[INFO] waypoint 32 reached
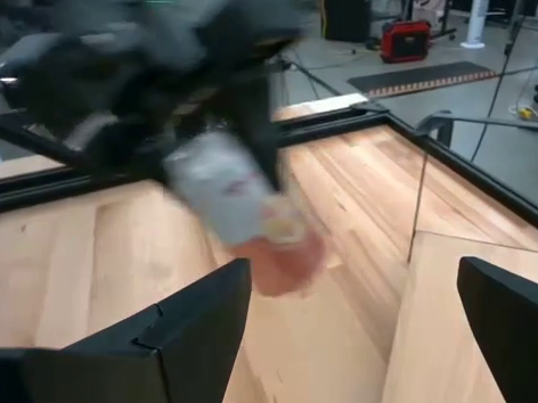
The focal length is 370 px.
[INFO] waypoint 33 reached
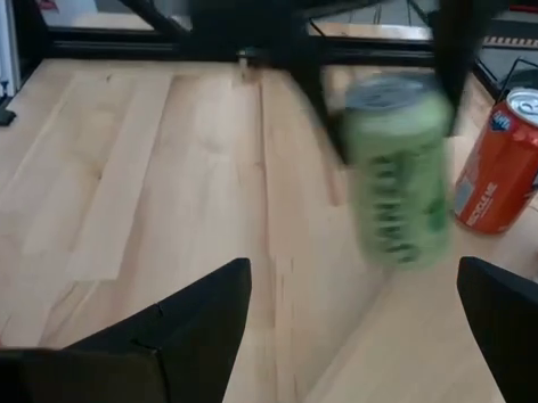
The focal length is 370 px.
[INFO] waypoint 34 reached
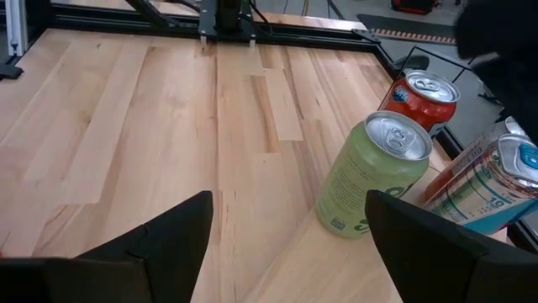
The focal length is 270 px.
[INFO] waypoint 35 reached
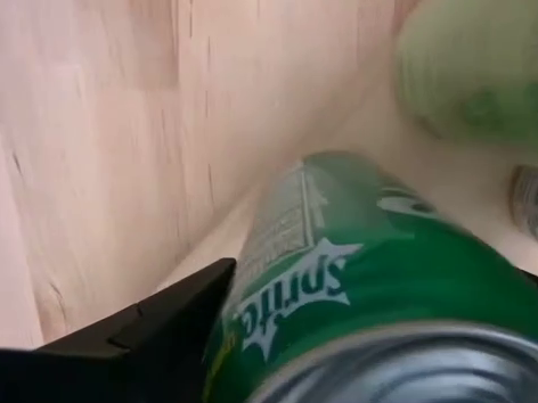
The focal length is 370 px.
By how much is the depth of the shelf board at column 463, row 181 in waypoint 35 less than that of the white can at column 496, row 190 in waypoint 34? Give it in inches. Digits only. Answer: 1.1
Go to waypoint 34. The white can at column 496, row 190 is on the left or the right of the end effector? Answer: right
